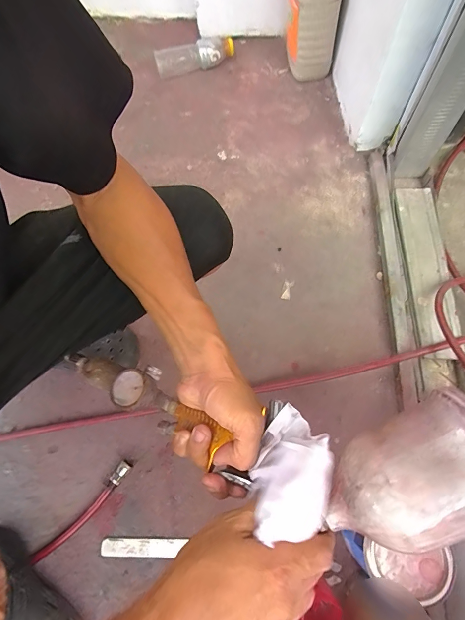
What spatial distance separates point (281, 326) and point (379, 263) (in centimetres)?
25.1

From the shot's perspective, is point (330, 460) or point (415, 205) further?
point (415, 205)

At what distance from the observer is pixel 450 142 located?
789 millimetres

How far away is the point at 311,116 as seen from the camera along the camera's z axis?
2.953 feet

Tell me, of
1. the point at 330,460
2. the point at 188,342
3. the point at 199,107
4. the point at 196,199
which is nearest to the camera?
the point at 330,460

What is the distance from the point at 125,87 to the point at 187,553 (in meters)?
0.400

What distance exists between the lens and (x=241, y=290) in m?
0.719

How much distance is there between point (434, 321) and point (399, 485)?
48.0 centimetres

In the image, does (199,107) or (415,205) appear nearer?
(415,205)

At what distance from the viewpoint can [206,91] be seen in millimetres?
980

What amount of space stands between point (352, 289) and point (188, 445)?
51.1cm

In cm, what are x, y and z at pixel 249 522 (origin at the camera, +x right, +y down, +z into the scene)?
(1.3, 16.6, 26.5)

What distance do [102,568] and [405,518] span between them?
54.4 cm

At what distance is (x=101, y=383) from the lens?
1.253ft

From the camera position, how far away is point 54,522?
0.575 m

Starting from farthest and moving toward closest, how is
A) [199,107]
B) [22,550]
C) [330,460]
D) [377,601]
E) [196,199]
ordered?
1. [199,107]
2. [22,550]
3. [377,601]
4. [196,199]
5. [330,460]

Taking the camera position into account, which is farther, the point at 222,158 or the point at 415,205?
the point at 222,158

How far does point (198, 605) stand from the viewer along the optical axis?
0.224 m

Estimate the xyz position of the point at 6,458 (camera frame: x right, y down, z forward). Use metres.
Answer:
(-0.419, 0.275, 0.627)

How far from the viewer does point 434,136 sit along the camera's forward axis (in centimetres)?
72.0

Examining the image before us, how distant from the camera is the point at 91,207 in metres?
0.348

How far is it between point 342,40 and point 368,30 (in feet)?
0.464

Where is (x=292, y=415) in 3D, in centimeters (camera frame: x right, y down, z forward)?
(5.6, 9.8, 31.3)
